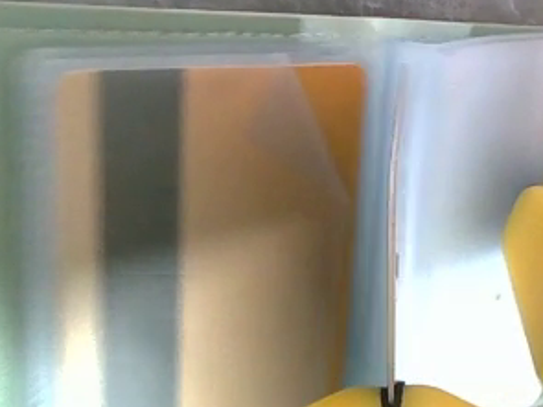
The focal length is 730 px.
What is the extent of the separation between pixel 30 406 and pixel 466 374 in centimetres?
10.2

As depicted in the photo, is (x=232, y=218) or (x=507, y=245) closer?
(x=232, y=218)

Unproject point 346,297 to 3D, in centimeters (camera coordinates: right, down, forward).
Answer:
(1.5, 1.9, 14.7)

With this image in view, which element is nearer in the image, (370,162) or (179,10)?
(179,10)

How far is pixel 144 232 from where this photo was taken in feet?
0.378

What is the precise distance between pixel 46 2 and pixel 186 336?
56 millimetres

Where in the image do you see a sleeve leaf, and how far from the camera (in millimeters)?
(473, 175), 155 millimeters

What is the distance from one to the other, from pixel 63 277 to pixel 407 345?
0.081m

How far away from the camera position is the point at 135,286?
0.116 m

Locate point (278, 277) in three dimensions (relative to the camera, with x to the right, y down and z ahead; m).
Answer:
(0.002, 0.013, 0.134)

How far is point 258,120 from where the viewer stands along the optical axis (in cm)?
12.3

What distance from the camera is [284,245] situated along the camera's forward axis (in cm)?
13.3

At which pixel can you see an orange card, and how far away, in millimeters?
[199,249], 122 millimeters

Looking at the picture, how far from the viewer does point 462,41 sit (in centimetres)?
14.5

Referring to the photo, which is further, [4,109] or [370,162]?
[370,162]

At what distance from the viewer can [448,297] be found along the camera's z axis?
0.162 m

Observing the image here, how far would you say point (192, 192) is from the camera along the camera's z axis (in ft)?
0.389

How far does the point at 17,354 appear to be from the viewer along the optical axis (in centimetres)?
11.1

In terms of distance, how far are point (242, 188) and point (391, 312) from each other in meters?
0.045
